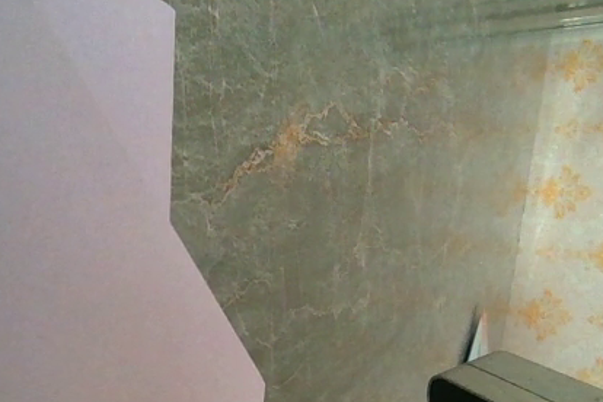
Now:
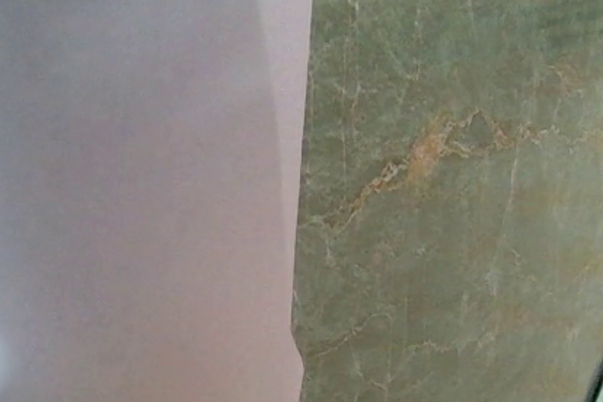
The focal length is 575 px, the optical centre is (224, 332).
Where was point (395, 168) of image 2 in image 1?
[262, 153]
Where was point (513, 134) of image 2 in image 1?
[366, 126]
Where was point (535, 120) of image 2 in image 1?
[385, 113]
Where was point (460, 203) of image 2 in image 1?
[324, 184]
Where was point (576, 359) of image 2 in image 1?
[444, 326]
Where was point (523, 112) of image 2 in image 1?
[374, 107]
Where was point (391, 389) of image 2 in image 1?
[275, 348]
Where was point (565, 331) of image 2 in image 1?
[432, 301]
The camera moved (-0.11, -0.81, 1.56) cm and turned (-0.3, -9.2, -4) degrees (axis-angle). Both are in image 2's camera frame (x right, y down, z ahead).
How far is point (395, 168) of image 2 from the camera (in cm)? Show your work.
Same point in image 1: (262, 153)
Lens distortion: small
With the camera's turn undone = (262, 153) rotated by (0.3, 9.2, 4) degrees = (370, 151)
Parallax in x = 370 - 395 = -25 px
Pixels from centre = 370 - 224 = 146 px
Depth = (focal length * move right - pixels from centre * move ahead) / parallax = (575 * (-0.11) - 146 * 1.56) / (-25) = (-63.25 - 227.76) / (-25) = -291.01 / (-25) = 11.6 cm
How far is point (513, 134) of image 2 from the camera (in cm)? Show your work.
Same point in image 1: (366, 126)
Lens distortion: small
With the camera's turn undone = (366, 126) rotated by (0.3, 9.2, 4) degrees = (485, 125)
Parallax in x = 485 - 513 = -28 px
Pixels from centre = 485 - 224 = 261 px
Depth = (focal length * move right - pixels from centre * move ahead) / parallax = (575 * (-0.11) - 261 * 1.56) / (-28) = (-63.25 - 407.16) / (-28) = -470.41 / (-28) = 16.8 cm
